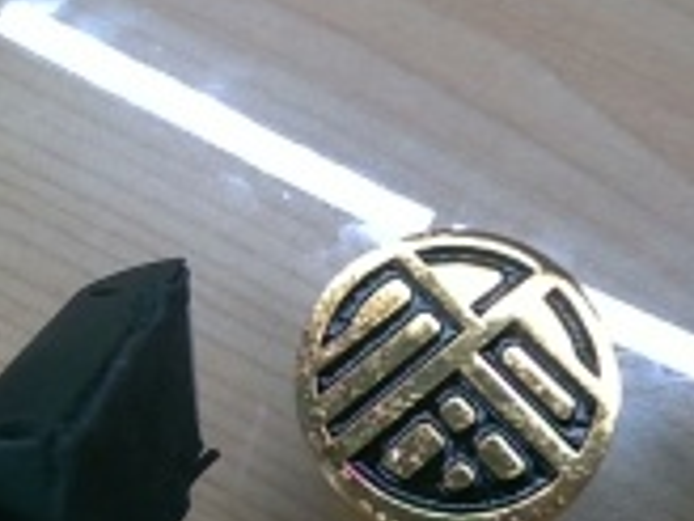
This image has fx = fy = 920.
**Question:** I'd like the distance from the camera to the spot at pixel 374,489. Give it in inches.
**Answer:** Close to 3.8 in.

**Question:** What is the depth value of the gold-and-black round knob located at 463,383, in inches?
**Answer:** About 4.0 in from the camera.

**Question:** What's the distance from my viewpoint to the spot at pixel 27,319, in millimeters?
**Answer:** About 131 mm.

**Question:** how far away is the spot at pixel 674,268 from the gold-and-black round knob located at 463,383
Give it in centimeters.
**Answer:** Approximately 4.5 cm.

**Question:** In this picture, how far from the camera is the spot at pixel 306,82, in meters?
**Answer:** 0.145 m, roughly.

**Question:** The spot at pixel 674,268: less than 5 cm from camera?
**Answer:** Nope.

